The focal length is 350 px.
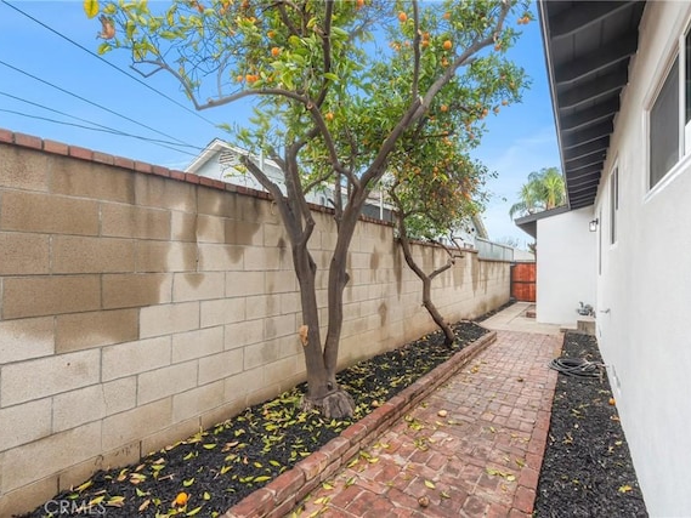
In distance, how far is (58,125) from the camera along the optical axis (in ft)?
20.3

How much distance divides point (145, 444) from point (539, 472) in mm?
3266

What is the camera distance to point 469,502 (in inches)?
102

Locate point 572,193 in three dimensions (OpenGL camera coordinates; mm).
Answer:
(5723, 1650, -8651)

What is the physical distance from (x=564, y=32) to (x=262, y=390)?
15.0ft

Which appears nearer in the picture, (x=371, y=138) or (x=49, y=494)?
(x=49, y=494)

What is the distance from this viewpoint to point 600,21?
9.89ft

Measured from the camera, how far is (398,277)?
666cm

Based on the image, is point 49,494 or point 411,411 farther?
point 411,411

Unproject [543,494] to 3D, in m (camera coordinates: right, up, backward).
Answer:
(1.54, -1.83, -2.67)

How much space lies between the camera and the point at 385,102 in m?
4.06

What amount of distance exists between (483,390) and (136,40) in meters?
5.42

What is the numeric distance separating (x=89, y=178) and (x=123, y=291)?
2.74 feet

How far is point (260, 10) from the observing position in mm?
3251

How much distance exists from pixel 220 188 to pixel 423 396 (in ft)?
11.5

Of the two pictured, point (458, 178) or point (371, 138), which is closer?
point (371, 138)

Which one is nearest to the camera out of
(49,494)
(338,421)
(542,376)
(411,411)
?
(49,494)

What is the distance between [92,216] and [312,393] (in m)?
2.59

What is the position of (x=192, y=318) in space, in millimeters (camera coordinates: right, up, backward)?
(-1360, -530, -3160)

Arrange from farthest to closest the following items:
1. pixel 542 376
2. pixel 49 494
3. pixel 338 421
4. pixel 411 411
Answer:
pixel 542 376 > pixel 411 411 > pixel 338 421 > pixel 49 494

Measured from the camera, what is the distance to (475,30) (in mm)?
3889

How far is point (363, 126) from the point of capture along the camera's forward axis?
426cm

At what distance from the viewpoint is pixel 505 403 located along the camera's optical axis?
445 centimetres
